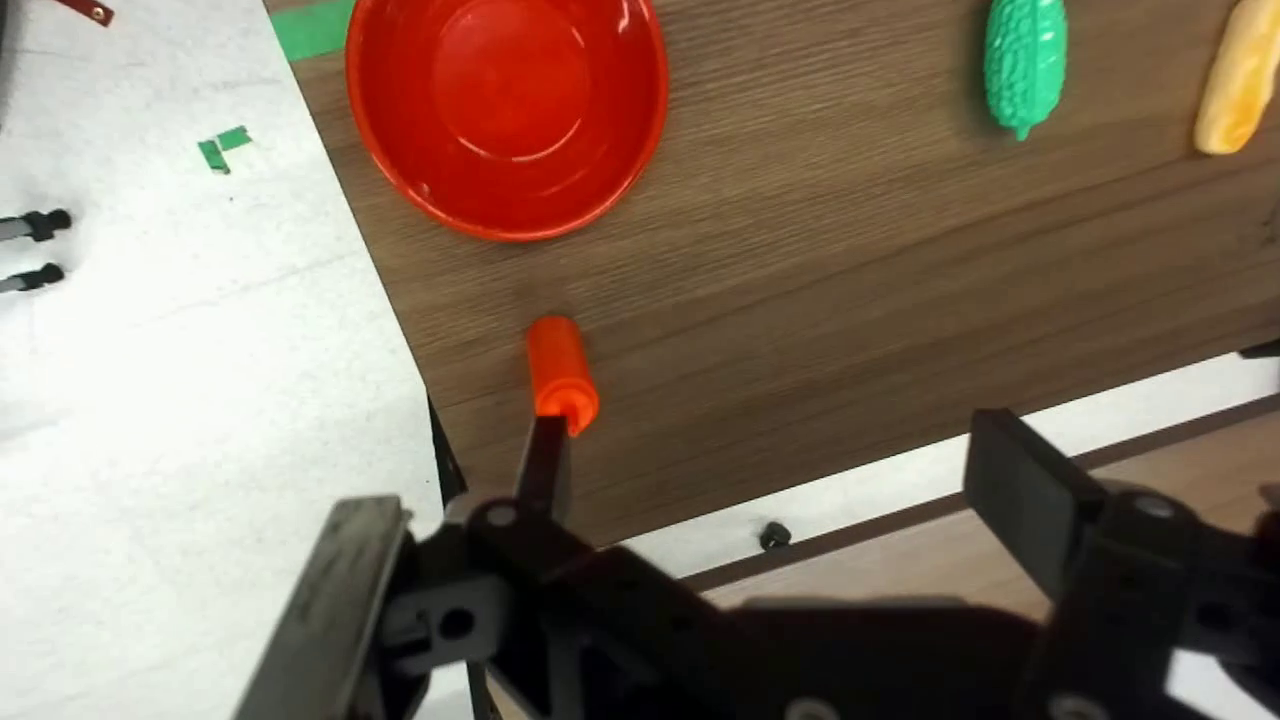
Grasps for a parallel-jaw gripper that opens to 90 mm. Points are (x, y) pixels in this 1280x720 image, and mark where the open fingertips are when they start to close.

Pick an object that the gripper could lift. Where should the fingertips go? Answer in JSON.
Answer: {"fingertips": [[505, 355], [625, 384]]}

